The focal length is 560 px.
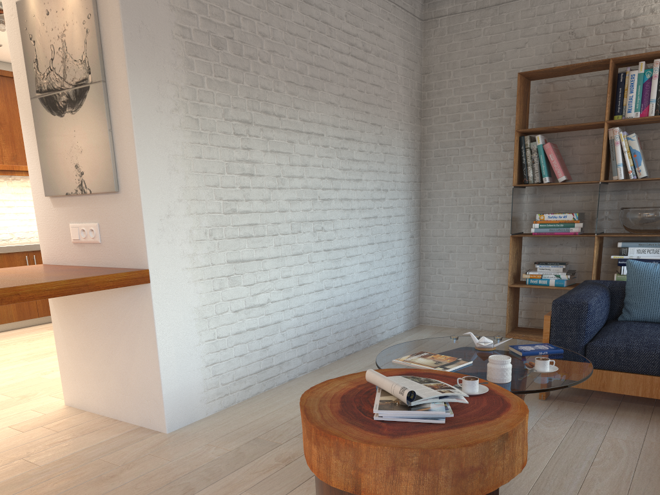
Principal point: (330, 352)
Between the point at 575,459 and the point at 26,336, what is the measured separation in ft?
17.9

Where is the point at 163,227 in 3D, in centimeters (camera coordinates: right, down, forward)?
(-88, -66, 297)

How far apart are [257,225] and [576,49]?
10.1 ft

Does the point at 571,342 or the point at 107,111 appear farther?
the point at 571,342

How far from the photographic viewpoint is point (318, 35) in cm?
388

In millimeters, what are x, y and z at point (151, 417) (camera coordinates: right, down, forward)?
(-1017, 370, 3195)

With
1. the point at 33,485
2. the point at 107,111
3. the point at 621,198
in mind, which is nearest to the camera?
the point at 33,485

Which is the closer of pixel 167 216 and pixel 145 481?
pixel 145 481

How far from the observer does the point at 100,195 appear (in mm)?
3004

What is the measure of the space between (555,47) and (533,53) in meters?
0.17

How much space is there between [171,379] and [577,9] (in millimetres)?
4242

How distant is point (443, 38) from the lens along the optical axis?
5.06 metres

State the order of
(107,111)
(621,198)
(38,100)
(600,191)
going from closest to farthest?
1. (107,111)
2. (38,100)
3. (600,191)
4. (621,198)

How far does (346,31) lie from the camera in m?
4.15

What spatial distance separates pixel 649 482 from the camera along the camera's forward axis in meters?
2.43

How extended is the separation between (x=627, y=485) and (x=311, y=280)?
2.48 m

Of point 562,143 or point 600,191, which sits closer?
point 600,191

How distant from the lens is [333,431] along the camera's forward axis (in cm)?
194

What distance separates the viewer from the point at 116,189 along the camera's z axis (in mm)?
2896

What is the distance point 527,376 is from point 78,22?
277 centimetres

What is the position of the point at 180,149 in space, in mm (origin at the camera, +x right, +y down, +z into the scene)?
(-798, -1086, 3005)

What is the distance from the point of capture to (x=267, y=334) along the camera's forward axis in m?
3.78

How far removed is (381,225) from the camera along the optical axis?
492cm
